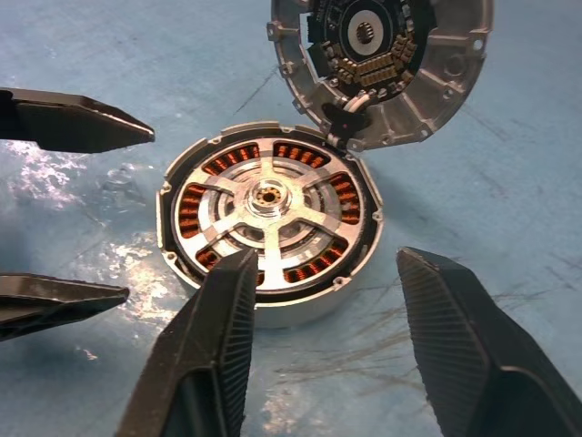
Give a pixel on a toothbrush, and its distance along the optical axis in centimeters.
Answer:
toothbrush not visible
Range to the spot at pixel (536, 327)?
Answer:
16.1 cm
